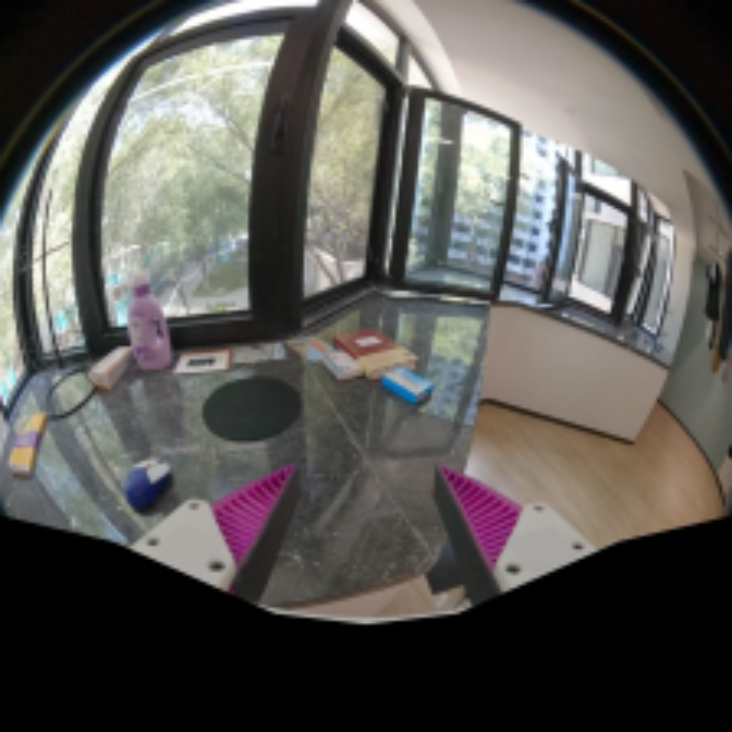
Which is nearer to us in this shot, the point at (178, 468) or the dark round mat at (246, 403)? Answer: the point at (178, 468)
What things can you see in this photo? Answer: Bottle, computer mouse, round mat, small boxes, papers, windows, gripper fingers
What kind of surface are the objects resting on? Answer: They are on a shiny dark grey stone-look counter beside the windows.
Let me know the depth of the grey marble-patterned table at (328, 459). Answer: I'd estimate 47.2cm.
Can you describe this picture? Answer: A gripper with two pink-ridged fingers reaches over a dark stone counter by large windows, with a purple bottle, a blue mouse, a black round mat and some small boxes and papers on it.
